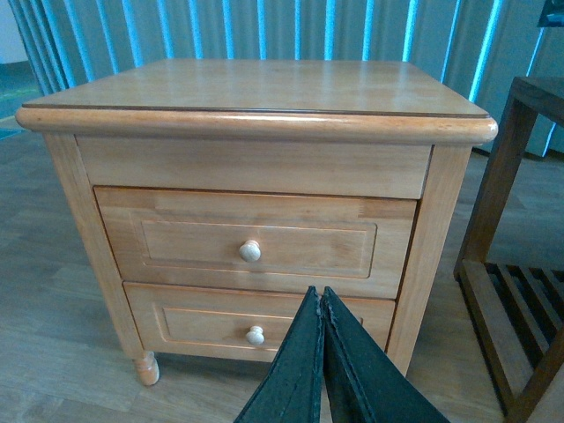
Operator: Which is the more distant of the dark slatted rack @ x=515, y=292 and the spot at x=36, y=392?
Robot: The farther one is the dark slatted rack @ x=515, y=292.
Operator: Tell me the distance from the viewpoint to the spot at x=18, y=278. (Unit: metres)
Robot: 0.886 m or so.
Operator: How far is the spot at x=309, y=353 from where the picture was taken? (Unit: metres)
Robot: Somewhere near 0.071 m.
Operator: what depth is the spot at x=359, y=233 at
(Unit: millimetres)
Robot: Maybe 401 mm.
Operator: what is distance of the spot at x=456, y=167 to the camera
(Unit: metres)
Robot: About 0.349 m.
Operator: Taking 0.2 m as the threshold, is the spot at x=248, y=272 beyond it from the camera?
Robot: yes
